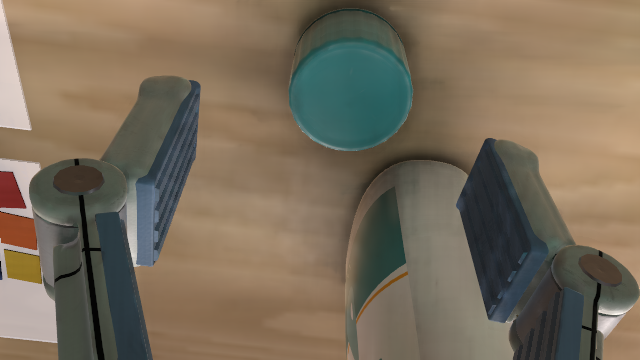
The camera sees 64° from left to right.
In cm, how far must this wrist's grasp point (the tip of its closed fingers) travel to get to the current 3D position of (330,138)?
8.6

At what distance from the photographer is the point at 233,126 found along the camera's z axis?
0.25 meters

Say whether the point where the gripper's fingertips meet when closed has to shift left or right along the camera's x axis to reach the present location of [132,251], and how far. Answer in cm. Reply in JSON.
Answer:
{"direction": "left", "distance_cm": 4.1}

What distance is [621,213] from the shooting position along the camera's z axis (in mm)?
273

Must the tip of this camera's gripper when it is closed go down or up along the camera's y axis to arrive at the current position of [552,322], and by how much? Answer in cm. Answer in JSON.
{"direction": "down", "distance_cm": 2.7}

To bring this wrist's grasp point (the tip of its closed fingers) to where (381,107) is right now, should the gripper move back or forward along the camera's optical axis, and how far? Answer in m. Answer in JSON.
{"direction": "forward", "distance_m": 0.076}

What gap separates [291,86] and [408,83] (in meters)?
0.04

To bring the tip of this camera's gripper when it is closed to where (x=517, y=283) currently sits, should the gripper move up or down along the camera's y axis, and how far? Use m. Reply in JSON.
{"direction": "down", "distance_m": 0.024}

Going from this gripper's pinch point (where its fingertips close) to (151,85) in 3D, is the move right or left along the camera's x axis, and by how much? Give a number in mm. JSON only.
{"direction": "left", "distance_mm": 42}

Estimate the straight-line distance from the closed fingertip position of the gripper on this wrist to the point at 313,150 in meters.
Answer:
0.13

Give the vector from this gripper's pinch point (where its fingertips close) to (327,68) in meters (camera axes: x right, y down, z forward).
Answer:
(-0.001, -0.038, 0.067)

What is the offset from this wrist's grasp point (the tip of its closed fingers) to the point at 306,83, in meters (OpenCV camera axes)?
(-0.009, -0.034, 0.071)

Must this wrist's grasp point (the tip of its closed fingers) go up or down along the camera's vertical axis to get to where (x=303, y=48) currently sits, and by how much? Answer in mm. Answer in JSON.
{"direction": "up", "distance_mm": 48}

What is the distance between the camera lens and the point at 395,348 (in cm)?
18.0

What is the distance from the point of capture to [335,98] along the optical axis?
20.1 centimetres

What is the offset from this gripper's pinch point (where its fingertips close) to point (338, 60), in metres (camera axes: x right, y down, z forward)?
(0.003, -0.041, 0.065)

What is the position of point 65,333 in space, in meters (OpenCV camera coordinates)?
(-0.035, 0.021, 0.071)

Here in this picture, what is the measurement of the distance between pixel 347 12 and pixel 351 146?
2.16 inches

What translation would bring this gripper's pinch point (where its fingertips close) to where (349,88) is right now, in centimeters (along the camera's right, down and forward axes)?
(0.7, -3.2, 7.1)

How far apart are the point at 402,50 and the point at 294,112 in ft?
0.17
